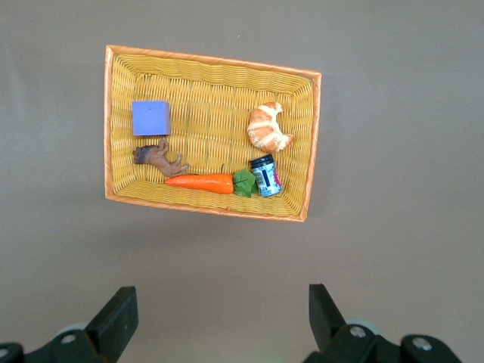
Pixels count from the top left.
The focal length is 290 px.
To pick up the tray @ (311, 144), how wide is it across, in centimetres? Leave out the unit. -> 39.6
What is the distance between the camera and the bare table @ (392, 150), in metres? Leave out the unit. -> 0.613
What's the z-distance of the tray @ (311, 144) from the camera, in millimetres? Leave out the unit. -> 559
